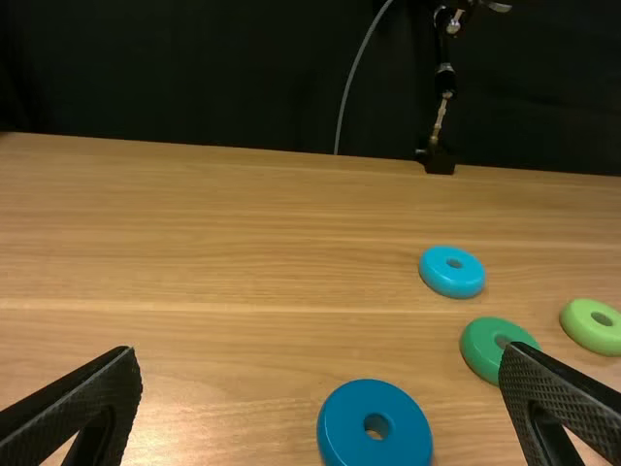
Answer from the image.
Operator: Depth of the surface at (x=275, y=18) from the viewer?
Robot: 58.6 centimetres
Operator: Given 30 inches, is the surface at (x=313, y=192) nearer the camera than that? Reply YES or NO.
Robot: YES
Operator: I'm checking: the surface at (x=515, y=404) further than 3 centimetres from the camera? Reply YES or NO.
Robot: YES
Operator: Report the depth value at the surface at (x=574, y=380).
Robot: 6.5 centimetres
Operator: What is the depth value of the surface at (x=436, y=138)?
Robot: 61.5 centimetres
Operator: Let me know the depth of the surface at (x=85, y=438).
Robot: 6.6 centimetres
